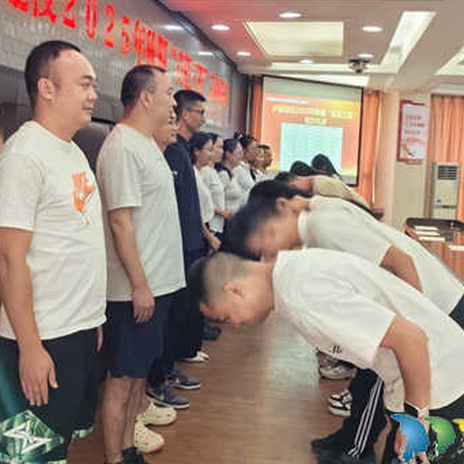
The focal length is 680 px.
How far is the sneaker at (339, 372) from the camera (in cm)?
447.6
